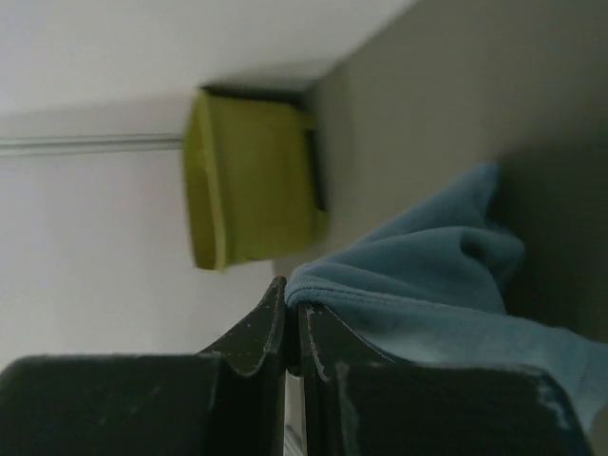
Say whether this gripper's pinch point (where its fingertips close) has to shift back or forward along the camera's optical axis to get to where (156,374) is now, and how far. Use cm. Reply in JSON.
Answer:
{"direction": "back", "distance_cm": 11.6}

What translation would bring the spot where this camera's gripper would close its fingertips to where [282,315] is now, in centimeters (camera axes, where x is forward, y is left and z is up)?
(-4.9, 0.2, -0.3)

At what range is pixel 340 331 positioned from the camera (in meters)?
0.09

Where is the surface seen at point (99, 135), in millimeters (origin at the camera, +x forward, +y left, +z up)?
(753, 418, 195)

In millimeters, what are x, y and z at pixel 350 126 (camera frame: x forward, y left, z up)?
(496, -62, 139)

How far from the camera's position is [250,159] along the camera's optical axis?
1.686ft

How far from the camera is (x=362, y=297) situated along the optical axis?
133 mm

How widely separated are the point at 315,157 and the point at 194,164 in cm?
35.0

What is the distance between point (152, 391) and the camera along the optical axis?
32 millimetres

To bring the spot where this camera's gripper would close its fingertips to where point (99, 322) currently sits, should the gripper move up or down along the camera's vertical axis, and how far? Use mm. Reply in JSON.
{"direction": "down", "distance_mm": 172}

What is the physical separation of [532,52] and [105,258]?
0.80 m

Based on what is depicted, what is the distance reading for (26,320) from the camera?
72.5 centimetres

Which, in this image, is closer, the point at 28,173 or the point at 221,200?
the point at 221,200

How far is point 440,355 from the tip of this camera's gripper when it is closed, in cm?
7.2

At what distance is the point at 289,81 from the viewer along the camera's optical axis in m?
0.55

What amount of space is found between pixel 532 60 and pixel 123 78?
461 millimetres

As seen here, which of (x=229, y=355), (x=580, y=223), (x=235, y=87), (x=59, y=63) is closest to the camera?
(x=229, y=355)

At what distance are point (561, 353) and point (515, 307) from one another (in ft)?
0.33

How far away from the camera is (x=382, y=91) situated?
1.392 feet

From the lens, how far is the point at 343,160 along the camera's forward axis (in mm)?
526

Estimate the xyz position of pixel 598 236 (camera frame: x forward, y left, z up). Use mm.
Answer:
(235, -188, -3)

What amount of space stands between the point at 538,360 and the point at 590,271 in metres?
0.10

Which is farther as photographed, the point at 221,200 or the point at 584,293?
the point at 221,200

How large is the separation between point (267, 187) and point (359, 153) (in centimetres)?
13.5

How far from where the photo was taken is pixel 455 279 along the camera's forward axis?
0.719 feet

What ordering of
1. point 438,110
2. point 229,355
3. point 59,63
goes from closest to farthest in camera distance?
point 229,355 < point 438,110 < point 59,63

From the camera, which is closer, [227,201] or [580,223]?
[580,223]
